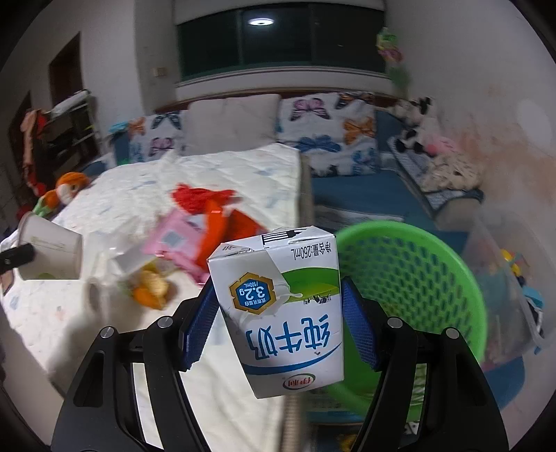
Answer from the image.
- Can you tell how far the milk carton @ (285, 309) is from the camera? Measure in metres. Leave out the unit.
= 0.100
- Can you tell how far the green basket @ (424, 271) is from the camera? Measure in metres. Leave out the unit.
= 0.291
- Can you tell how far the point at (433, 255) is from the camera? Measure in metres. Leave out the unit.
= 0.271
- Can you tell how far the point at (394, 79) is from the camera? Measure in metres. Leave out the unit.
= 1.145
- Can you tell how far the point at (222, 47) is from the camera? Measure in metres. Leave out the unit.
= 1.512
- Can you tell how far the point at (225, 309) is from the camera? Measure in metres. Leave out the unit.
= 0.097
